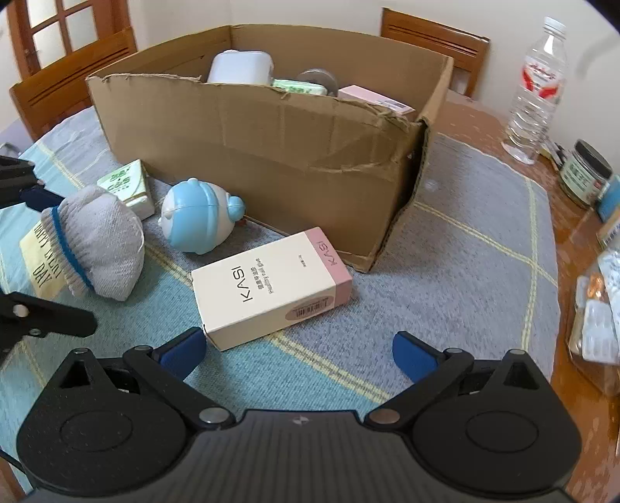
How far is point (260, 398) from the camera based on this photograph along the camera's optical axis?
12.9 cm

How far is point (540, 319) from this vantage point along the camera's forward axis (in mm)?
150

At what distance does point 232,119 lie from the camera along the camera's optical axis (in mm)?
126

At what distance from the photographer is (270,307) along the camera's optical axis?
0.13 m

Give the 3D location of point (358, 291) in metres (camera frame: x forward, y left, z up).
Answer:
(0.165, -0.033, -0.015)

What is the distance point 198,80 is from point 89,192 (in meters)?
0.09

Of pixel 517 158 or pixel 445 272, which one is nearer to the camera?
pixel 445 272

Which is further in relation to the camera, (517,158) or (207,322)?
(517,158)

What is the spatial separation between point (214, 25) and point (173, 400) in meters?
1.62

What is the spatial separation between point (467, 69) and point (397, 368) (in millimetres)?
1014

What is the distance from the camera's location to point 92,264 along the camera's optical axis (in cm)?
14.1

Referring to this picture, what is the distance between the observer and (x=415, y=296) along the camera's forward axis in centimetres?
16.3

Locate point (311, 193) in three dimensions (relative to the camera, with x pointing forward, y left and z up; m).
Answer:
(0.142, -0.005, 0.036)

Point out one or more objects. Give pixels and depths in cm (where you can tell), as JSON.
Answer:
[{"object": "water bottle", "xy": [537, 88]}, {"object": "dark-lidded jar", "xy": [584, 174]}, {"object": "blue-grey checked mat", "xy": [465, 251], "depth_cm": 18.5}, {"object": "KASI carton", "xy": [271, 282], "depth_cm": 14.0}, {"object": "wooden table", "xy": [573, 240]}, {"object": "large cardboard box", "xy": [263, 155], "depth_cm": 13.7}]

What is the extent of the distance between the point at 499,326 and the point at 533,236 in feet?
0.39

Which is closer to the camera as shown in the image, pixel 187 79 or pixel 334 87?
pixel 187 79

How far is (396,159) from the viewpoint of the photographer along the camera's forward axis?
105mm

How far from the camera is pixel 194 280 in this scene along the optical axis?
141 millimetres
